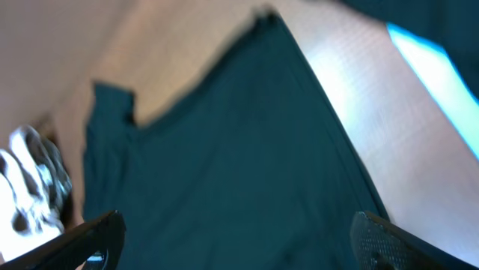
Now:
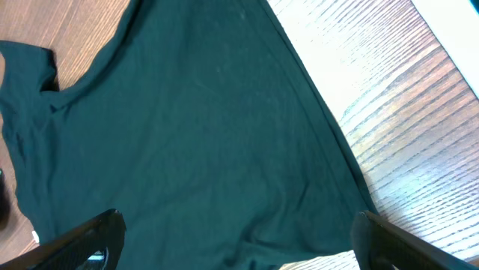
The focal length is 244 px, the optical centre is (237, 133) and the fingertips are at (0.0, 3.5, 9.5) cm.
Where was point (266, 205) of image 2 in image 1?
[304, 231]
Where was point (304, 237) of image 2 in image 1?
[337, 261]
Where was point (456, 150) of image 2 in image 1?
[461, 194]
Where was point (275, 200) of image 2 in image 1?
[312, 227]
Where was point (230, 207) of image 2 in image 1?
[273, 231]
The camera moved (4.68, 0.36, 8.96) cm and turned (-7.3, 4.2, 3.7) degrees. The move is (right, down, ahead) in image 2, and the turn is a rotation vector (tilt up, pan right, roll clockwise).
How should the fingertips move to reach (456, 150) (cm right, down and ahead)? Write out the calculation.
In image 1: (461, 194)
Lens distortion: small
Without the rotation = (461, 194) rotated by (7.3, -4.2, -3.7) degrees = (429, 146)
Disparity in x = 429 - 456 = -27 px
Pixels from centre = 429 - 237 = 192 px
Depth = (focal length * move right - pixels from centre * move ahead) / disparity = (244 * 4.68 - 192 * 8.96) / (-27) = (1141.92 - 1720.32) / (-27) = -578.4 / (-27) = 21.4 cm
Right of the camera ≈ 19.5 cm
Down from the camera ≈ 1.5 cm
From the fingertips = (right, down, depth) - fingertips = (19.5, 1.5, 21.4) - (0.0, 3.5, 9.5) = (19.5, -2.0, 11.9) cm
Would closing now pinch that exact spot? no
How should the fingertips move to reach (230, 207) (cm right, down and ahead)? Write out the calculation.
In image 1: (273, 231)
Lens distortion: small
Without the rotation = (273, 231) rotated by (7.3, -4.2, -3.7) degrees = (259, 194)
Disparity in x = 259 - 230 = 29 px
Pixels from centre = 259 - 237 = 22 px
Depth = (focal length * move right - pixels from centre * move ahead) / disparity = (244 * 4.68 - 22 * 8.96) / 29 = (1141.92 - 197.12) / 29 = 944.8 / 29 = 32.6 cm
Right of the camera = (x - centre x) * depth / focal length = (230 - 237) * 32.6 / 244 = -0.9 cm
Down from the camera = (y - centre y) * depth / focal length = (207 - 133) * 32.6 / 244 = 9.9 cm
From the fingertips = (right, down, depth) - fingertips = (-0.9, 9.9, 32.6) - (0.0, 3.5, 9.5) = (-0.9, 6.4, 23.1) cm
Would closing now pinch that exact spot? no
